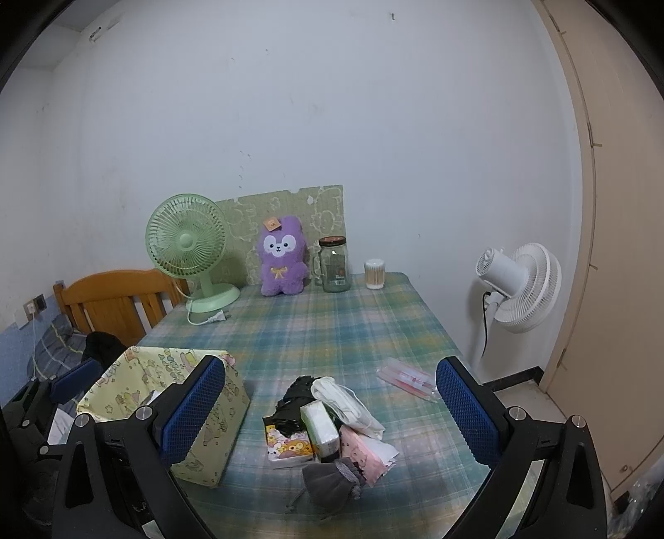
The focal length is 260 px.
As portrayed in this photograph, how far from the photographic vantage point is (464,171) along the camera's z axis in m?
0.67

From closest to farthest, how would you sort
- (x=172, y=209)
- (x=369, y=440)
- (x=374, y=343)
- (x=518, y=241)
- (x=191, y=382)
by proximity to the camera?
(x=191, y=382)
(x=369, y=440)
(x=374, y=343)
(x=172, y=209)
(x=518, y=241)

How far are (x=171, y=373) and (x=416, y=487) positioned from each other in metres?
0.36

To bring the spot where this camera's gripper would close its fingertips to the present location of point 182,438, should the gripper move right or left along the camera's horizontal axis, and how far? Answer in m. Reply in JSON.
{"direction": "left", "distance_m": 0.051}

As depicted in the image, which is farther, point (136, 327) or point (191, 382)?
point (136, 327)

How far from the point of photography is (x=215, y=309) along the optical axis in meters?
0.65

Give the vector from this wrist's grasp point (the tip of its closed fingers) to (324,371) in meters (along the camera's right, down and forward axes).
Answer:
(-0.010, 0.102, 0.269)

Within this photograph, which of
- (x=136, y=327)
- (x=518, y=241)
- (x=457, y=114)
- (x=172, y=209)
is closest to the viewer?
(x=172, y=209)

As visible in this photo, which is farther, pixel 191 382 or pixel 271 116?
pixel 271 116

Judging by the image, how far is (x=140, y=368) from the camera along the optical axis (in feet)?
1.02

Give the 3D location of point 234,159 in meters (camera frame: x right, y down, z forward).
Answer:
(-0.282, -0.375, 0.654)

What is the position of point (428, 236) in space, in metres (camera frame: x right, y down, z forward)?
(0.308, -0.152, 0.748)

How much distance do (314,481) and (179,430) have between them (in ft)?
0.63

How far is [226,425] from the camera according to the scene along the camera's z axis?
0.25 m

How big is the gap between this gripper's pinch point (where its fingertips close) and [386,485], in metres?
0.20

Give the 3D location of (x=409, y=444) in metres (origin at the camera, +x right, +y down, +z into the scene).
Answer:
(0.094, 0.188, 0.249)

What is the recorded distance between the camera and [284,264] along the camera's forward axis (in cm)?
67.5

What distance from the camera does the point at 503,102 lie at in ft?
1.82

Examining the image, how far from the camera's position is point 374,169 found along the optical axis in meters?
0.68

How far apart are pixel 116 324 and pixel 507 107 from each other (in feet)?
5.77

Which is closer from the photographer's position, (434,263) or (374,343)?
(374,343)

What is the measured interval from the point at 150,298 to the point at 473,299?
3.913 feet

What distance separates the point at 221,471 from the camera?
21.7 cm

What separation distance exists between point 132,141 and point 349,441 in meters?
1.05

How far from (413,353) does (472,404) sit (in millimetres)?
358

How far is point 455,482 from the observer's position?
0.18 meters

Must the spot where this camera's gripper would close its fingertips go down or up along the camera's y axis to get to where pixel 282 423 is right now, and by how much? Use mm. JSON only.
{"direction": "down", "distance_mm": 115}
